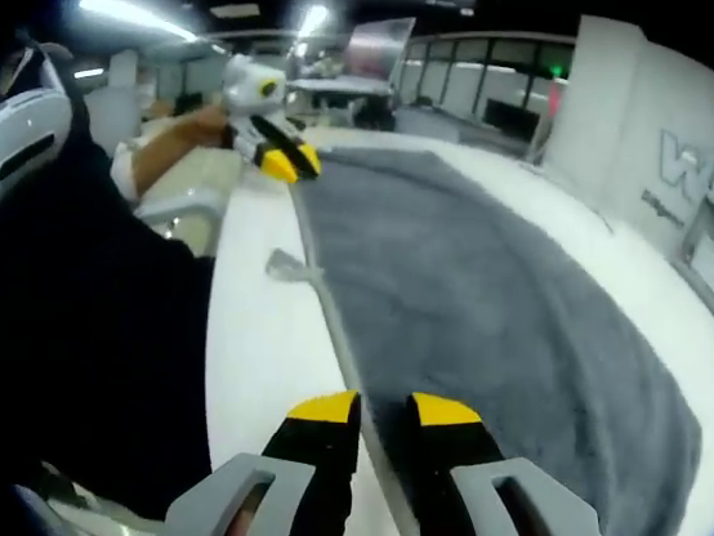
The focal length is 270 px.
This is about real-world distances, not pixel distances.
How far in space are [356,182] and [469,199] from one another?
16.7 cm

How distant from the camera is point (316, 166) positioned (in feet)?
1.05

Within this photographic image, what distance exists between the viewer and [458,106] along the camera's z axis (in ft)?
13.10

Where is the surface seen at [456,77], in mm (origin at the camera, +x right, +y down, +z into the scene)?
(1733, -3438, 3818)

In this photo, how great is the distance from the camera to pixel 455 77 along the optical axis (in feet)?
12.58

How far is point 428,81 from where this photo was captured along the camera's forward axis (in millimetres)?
4465

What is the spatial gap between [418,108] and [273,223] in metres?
2.72

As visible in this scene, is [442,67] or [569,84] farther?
[442,67]

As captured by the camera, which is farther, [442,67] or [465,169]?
[442,67]

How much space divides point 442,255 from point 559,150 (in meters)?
2.86

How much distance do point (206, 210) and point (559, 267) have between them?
54.2cm

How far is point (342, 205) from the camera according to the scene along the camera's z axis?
28.5 cm

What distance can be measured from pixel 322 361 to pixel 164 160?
1.294 ft

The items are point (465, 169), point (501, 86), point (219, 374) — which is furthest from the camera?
point (501, 86)

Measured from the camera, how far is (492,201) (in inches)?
15.31

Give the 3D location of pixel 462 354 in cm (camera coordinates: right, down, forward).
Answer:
(6.3, 5.3, 15.1)

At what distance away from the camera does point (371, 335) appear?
156mm

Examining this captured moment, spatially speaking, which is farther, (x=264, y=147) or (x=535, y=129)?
(x=535, y=129)

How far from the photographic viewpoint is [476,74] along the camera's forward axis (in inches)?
134.48

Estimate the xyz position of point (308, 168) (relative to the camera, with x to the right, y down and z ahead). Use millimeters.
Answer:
(-61, -123, 319)

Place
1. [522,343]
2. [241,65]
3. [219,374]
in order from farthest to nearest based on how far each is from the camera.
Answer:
[241,65] → [522,343] → [219,374]

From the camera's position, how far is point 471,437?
0.07 metres

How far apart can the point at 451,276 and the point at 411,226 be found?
79 millimetres
